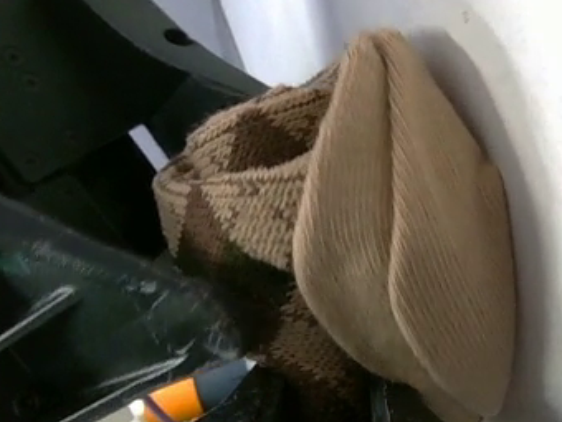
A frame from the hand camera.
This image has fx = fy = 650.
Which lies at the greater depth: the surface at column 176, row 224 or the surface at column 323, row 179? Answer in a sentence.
As for the surface at column 176, row 224 and the surface at column 323, row 179, the farther away is the surface at column 176, row 224.
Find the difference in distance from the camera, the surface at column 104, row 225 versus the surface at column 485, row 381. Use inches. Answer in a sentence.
Compared with the surface at column 485, row 381, the surface at column 104, row 225 is farther from the lens by 3.2 inches.
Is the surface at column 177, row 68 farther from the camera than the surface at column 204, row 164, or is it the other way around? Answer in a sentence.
Comparing the surface at column 177, row 68 with the surface at column 204, row 164, the object at greater depth is the surface at column 177, row 68.
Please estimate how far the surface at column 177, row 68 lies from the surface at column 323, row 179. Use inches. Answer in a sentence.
The vector from the surface at column 177, row 68 to the surface at column 323, row 179 has a length of 3.3 inches.
